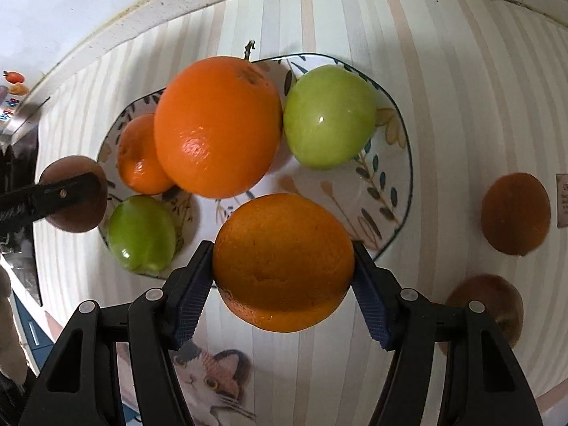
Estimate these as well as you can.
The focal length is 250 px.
Locate a large green apple with one point. (Use "null" if it's out of view.) -> (329,116)
Locate a small orange with one point. (Use "null" if it's out of view.) -> (140,156)
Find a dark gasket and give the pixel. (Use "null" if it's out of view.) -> null
Locate a small green apple with one point. (Use "null" if it's out of view.) -> (142,232)
